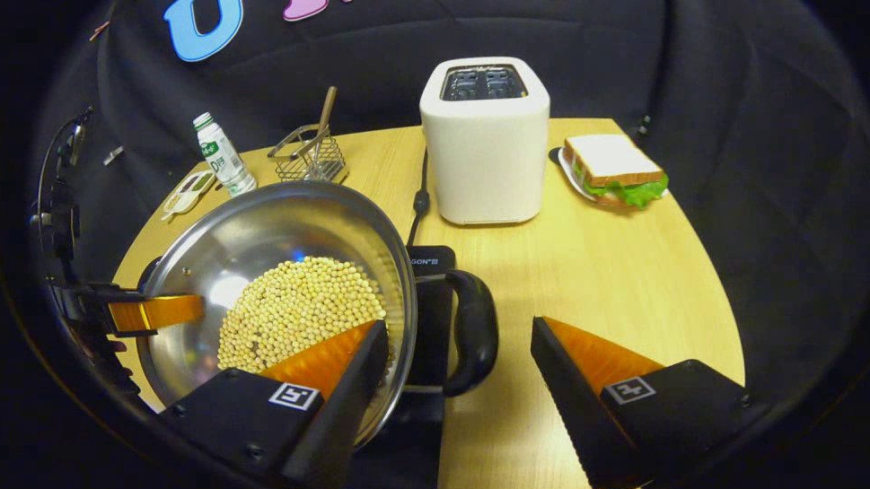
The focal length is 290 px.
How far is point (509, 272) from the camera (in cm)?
29.4
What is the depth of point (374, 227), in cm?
20.3
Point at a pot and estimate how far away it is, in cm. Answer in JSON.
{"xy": [275, 239], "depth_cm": 26.1}
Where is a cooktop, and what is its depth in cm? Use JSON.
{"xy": [429, 261], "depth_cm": 26.1}
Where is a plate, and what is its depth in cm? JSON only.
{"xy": [572, 178], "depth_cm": 38.1}
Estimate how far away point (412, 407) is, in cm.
15.0
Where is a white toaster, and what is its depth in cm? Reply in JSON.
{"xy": [484, 141], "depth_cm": 26.3}
